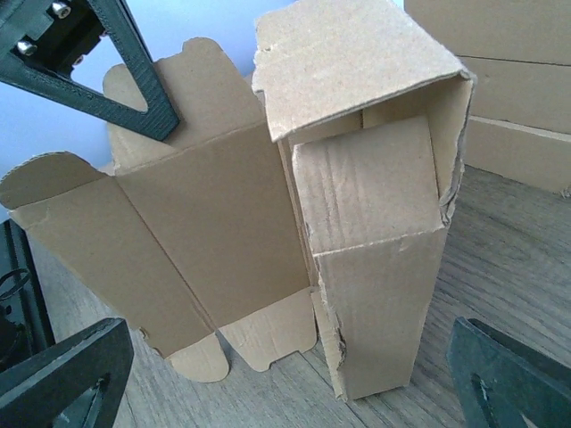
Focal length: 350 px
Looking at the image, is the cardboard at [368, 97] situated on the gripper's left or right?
Right, I think.

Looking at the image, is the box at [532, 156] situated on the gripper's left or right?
Right, I think.

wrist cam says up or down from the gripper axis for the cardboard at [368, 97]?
Shift up, then it points at the cardboard at [368, 97].

